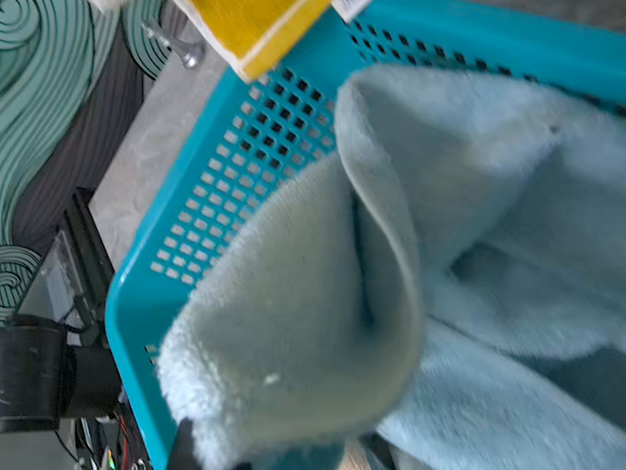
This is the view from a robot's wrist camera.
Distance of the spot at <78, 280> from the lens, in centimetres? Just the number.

52.3

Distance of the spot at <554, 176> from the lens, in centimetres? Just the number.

17.5

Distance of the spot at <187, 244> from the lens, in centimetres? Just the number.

30.9

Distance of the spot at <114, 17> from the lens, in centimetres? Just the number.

51.2

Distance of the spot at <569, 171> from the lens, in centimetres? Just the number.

17.3

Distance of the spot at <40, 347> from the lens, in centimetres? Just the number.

32.9

